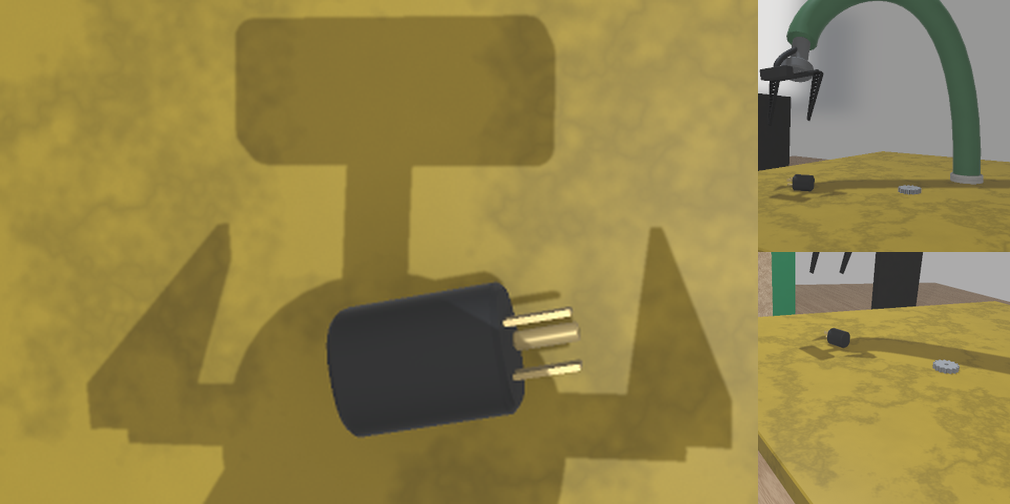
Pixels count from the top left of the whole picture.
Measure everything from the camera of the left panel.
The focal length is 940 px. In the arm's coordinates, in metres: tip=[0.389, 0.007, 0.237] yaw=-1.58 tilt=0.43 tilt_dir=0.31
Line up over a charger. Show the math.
Charger: at (437, 359)
Spot straight below the gripper: (567, 287)
Offset right in the image ≈ -0.027 m
Offset up in the image ≈ -0.013 m
Image right, in the arm's axes = (cos(yaw), sin(yaw)) = (cos(-1.58), sin(-1.58)) = (-0.009, -1.000)
Image up, in the arm's axes = (-sin(yaw), cos(yaw)) = (1.000, -0.009)
Move = offset right × image right + offset up × image up = -0.027 × (-0.009, -1.000) + (-0.013) × (1.000, -0.009) = (-0.013, 0.027) m
Goal = tip + move = (0.389, 0.007) + (-0.013, 0.027) = (0.376, 0.034) m
Length of the move = √((-0.013)² + 0.027²) = 0.030 m
Lined up before moving (within 0.02 m)? 0.030 ≥ 0.02, so no
